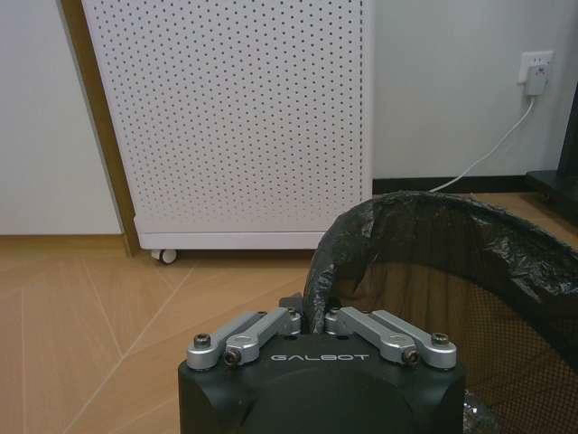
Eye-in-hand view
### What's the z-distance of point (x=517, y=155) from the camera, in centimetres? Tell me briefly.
The range from the camera to point (x=517, y=155) is 114.7 cm.

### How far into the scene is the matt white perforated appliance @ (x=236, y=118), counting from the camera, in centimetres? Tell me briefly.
The range from the camera to the matt white perforated appliance @ (x=236, y=118) is 71.0 cm.

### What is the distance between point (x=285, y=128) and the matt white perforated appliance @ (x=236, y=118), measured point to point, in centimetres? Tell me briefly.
Taking depth into account, point (x=285, y=128) and the matt white perforated appliance @ (x=236, y=118) are 10.2 cm apart.

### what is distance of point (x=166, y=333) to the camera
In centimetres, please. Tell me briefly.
Relative to the camera, point (x=166, y=333) sits at a depth of 65.7 cm.

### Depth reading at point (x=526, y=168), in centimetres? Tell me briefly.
The camera sees point (x=526, y=168) at a depth of 115.8 cm.

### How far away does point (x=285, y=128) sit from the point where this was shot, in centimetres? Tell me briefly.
Along the camera's viewing axis, point (x=285, y=128) is 70.5 cm out.

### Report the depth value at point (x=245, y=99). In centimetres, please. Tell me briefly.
Point (x=245, y=99) is at a depth of 69.4 cm.

